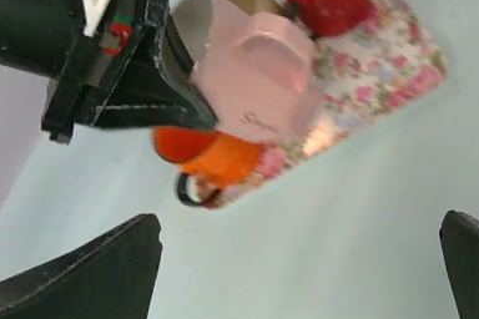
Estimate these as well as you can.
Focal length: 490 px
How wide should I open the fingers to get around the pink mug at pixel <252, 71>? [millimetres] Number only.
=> 77
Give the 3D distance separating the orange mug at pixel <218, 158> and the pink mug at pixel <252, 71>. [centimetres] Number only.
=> 18.0
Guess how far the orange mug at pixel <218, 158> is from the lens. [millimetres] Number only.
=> 476
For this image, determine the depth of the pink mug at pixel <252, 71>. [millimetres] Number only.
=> 311
